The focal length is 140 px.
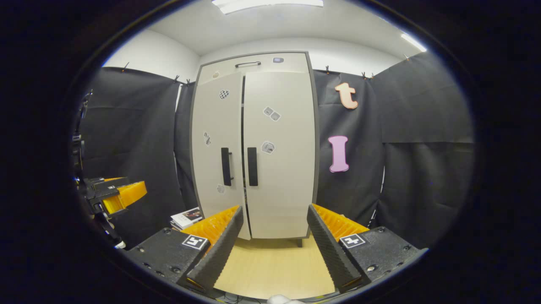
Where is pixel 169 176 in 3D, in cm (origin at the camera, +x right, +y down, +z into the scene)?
(-99.0, 23.1, 102.6)

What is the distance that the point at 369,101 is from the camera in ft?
2.900

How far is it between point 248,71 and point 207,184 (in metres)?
0.574

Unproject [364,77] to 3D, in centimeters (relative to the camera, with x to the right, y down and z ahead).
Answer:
(92.7, -87.3, 87.5)

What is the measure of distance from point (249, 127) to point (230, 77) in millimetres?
248

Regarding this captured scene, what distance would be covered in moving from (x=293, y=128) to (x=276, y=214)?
37.2 cm

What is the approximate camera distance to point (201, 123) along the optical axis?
483mm

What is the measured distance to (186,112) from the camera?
1097mm

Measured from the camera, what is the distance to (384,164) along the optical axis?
2.888 ft

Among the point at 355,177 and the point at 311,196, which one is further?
the point at 355,177

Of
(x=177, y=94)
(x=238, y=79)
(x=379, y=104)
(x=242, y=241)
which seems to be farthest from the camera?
(x=177, y=94)

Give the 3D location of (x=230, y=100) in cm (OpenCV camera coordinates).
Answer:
(-14.5, -22.3, 43.1)

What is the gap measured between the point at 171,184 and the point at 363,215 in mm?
1879

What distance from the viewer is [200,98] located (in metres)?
0.484

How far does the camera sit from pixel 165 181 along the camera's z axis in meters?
0.962

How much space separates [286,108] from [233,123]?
0.631ft

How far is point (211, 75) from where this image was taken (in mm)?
495

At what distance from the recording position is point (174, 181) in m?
1.073

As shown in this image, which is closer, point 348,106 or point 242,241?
point 242,241

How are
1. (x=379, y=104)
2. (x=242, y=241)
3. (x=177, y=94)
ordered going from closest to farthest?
(x=242, y=241) < (x=379, y=104) < (x=177, y=94)

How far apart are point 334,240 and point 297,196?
42.3 cm

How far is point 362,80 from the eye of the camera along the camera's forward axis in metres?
0.880

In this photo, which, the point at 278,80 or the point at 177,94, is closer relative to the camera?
the point at 278,80
